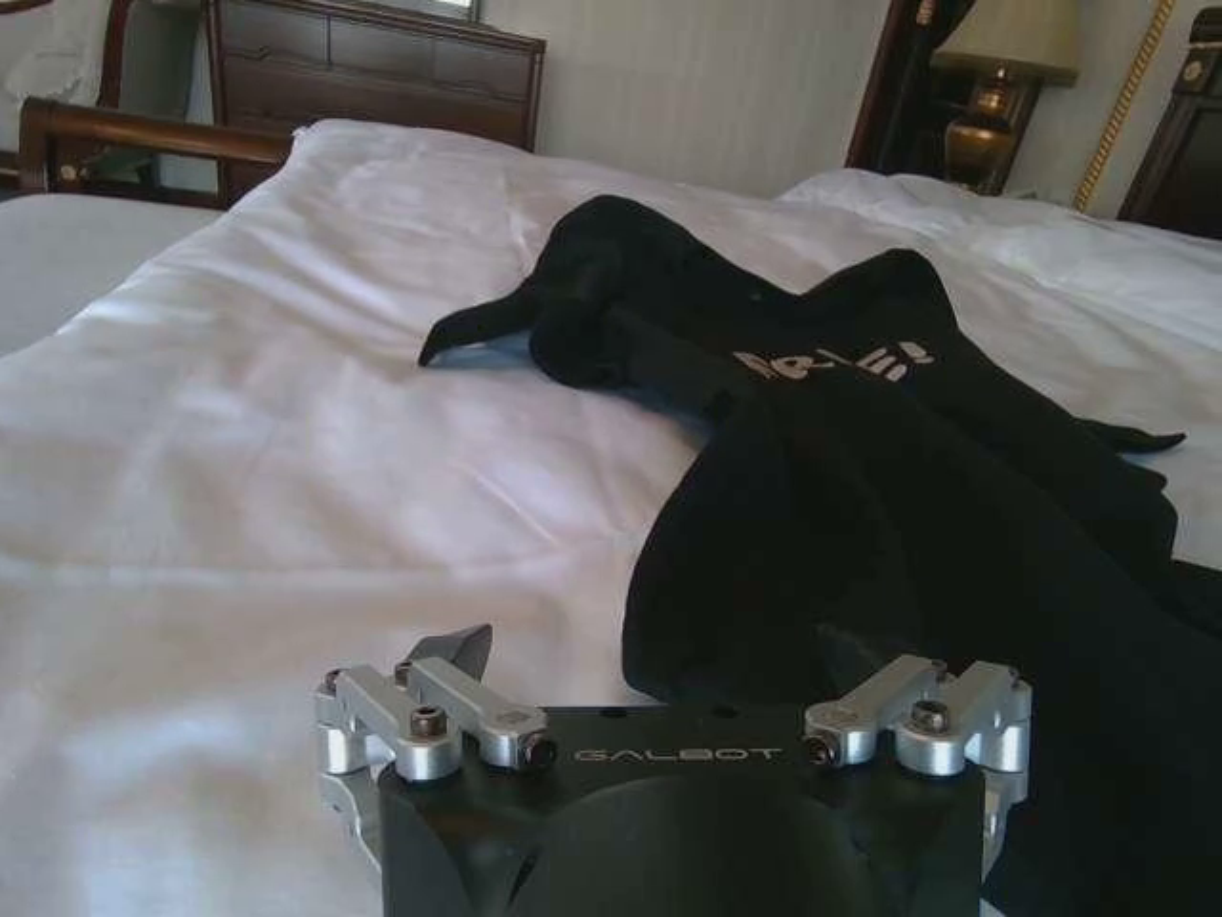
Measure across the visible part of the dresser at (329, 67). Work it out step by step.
Real size ≈ 112.1 cm
Edges: (213, 60), (538, 80)
Size in pixels = √((538 − 213)² + (80 − 60)²) = 326 px
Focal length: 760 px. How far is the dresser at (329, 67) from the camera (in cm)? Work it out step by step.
Depth = focal length × real size ÷ size in pixels = 760 × 112.1 ÷ 326 = 261.3 cm
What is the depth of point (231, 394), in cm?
35.3
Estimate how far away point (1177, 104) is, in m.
1.934
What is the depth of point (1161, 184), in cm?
198.0
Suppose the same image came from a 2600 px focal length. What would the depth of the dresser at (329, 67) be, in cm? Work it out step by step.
Depth = focal length × real size ÷ size in pixels = 2600 × 112.1 ÷ 326 = 894.0 cm
